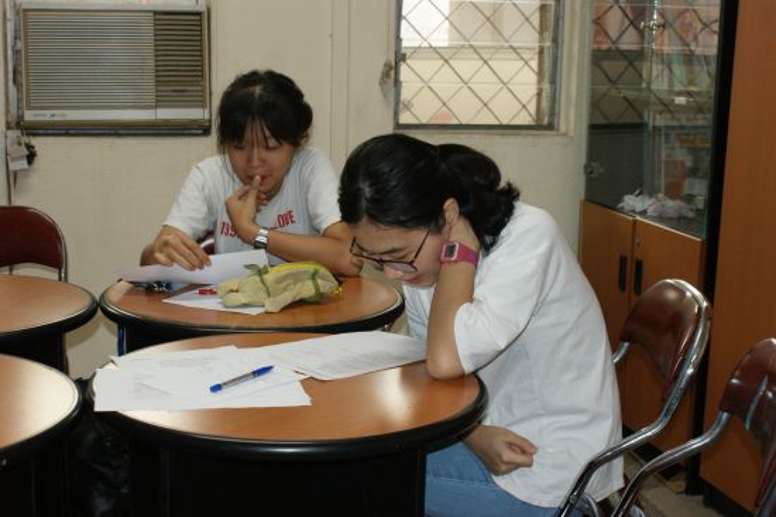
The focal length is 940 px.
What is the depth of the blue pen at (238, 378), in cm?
152.6
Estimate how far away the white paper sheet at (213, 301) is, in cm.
216.8
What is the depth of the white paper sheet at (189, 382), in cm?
151.2
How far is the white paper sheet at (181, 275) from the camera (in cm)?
229.1
